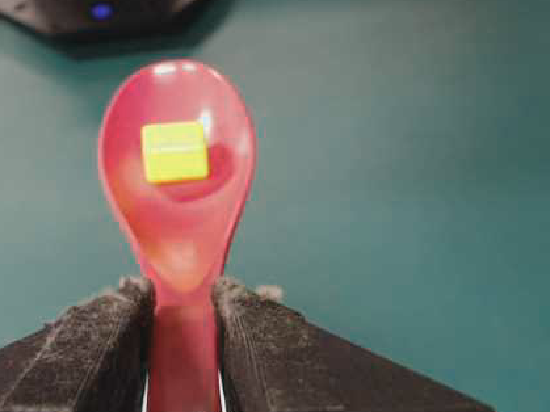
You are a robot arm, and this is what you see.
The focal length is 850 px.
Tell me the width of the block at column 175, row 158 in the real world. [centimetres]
1.5 centimeters.
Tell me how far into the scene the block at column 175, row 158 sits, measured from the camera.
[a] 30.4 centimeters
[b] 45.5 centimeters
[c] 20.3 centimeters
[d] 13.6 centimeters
c
